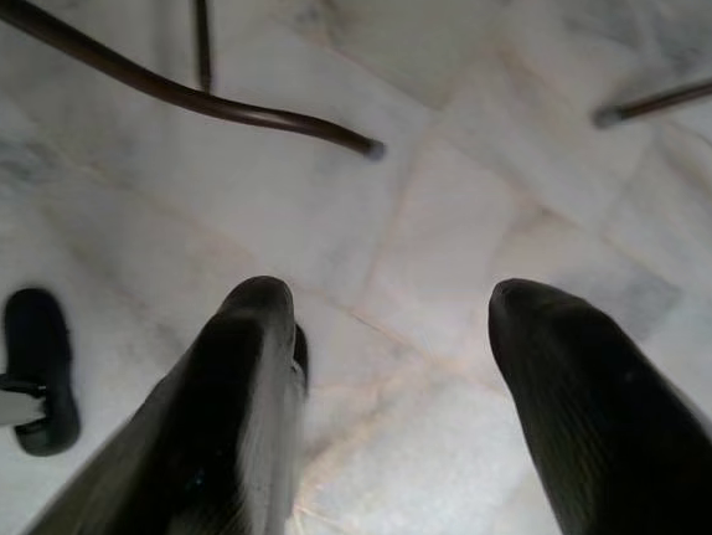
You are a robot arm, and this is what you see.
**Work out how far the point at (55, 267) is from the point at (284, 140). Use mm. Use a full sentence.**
A string stretched from the point at (55, 267) to the point at (284, 140) would measure 324 millimetres.

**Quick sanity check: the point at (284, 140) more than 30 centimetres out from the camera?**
Yes

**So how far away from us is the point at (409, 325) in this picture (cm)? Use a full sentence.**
The distance from the camera to the point at (409, 325) is 64.8 centimetres.

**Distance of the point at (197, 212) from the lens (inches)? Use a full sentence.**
From the viewpoint of this photo, the point at (197, 212) is 24.6 inches away.

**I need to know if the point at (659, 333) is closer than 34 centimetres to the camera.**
No

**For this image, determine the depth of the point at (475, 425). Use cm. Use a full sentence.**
The point at (475, 425) sits 65.0 centimetres from the camera.

